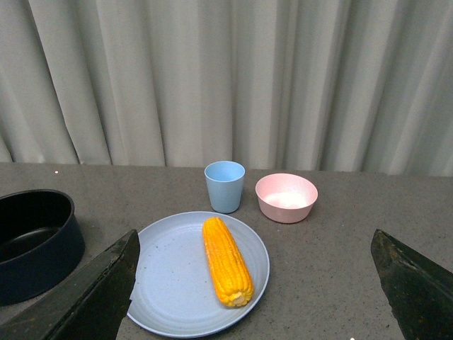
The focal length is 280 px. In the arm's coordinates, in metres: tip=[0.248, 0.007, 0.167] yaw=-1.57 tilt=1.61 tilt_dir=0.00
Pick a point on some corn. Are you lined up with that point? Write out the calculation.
Corn: at (230, 275)
Spot straight below the gripper: below the picture
Gap right in the picture ≈ -0.010 m
Gap up in the picture ≈ 0.186 m
Picture right, in the arm's axes = (cos(yaw), sin(yaw)) = (cos(-1.57), sin(-1.57)) = (0.001, -1.000)
Picture up, in the arm's axes = (-sin(yaw), cos(yaw)) = (1.000, 0.001)
Move = gap right × picture right + gap up × picture up = -0.010 × (0.001, -1.000) + 0.186 × (1.000, 0.001) = (0.186, 0.010) m
Target = tip + move = (0.248, 0.007) + (0.186, 0.010) = (0.434, 0.017) m
Distance to move = √(0.186² + 0.010²) = 0.186 m
Lined up (within 0.02 m)? 0.186 ≥ 0.02, so no
